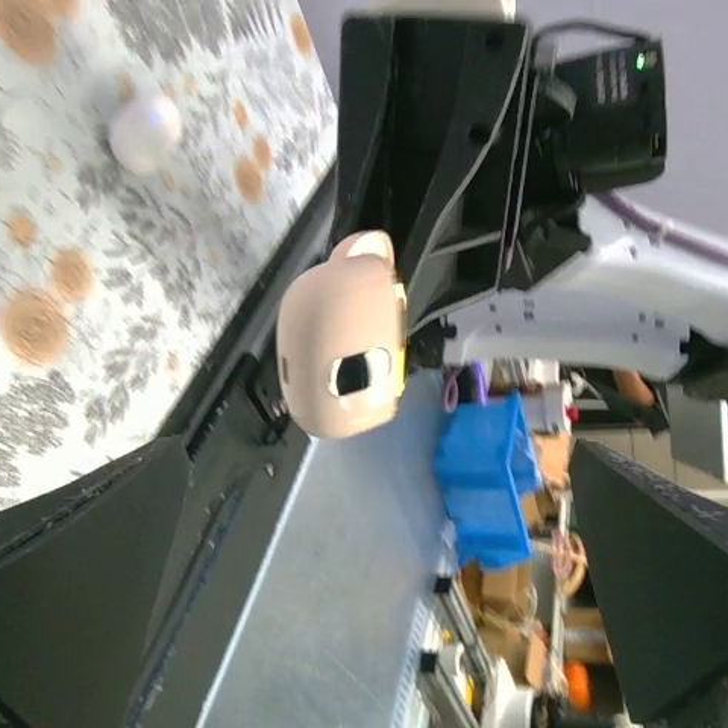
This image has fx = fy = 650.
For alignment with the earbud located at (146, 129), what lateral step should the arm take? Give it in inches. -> Left: 5.9 inches.
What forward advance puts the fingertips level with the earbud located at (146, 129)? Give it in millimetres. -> Approximately 304 millimetres.
